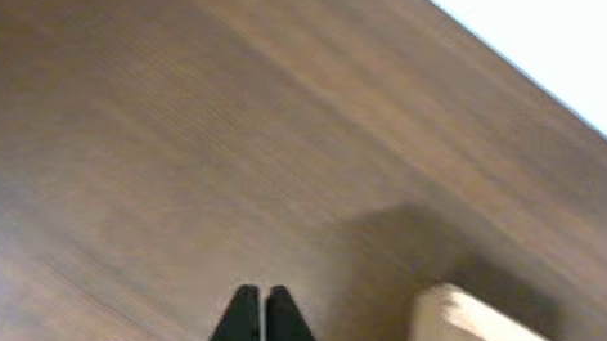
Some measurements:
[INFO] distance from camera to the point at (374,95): 40.9 cm
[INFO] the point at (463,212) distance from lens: 42.5 cm
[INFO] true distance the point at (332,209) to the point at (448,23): 22.1 cm
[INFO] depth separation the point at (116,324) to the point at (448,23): 7.1 cm
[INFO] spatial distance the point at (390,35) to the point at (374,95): 6.3 cm
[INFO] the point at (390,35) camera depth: 41.4 cm
